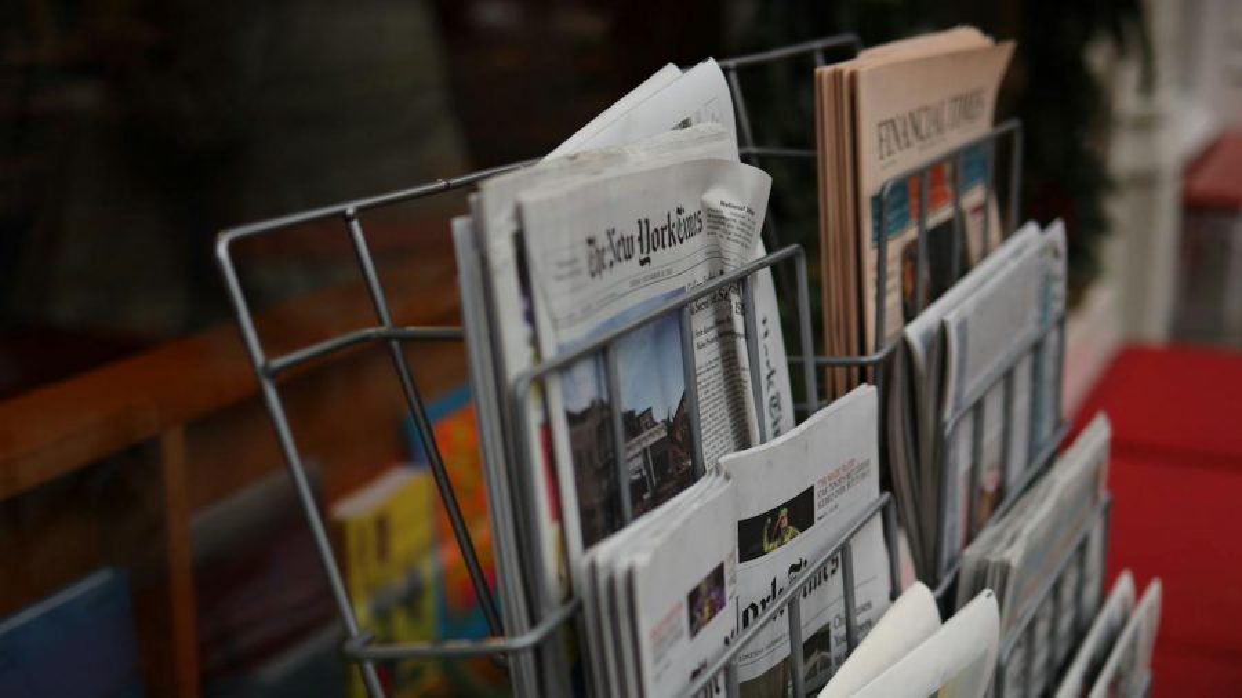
### how far away is the new york times newspaper at (623, 283) from the folded newspaper at (888, 146)
Use metres. Answer in JSON.
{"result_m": 0.39}

### Given the folded newspaper at (888, 146) and the new york times newspaper at (623, 283), return the one farther from the camera. Answer in JSON.
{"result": "folded newspaper"}

